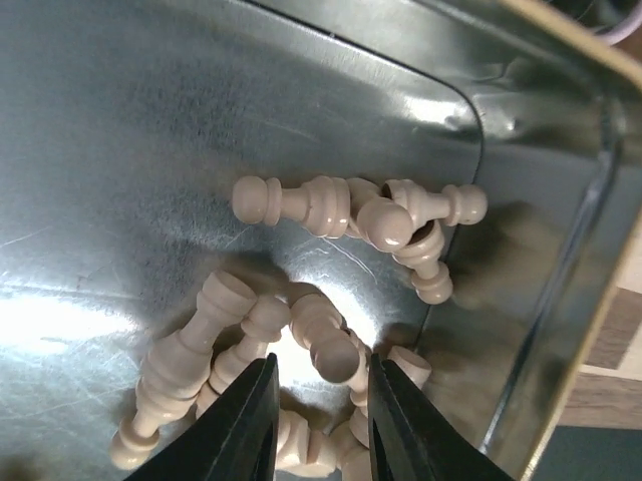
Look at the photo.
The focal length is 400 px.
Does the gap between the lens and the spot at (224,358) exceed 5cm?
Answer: Yep.
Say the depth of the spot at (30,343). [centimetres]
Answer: 9.8cm.
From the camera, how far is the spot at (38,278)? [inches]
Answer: 3.7in.
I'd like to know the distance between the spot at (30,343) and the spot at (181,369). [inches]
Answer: 1.5in.
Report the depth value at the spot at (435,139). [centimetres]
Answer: 11.6cm.
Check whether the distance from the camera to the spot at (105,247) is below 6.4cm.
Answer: Nope.
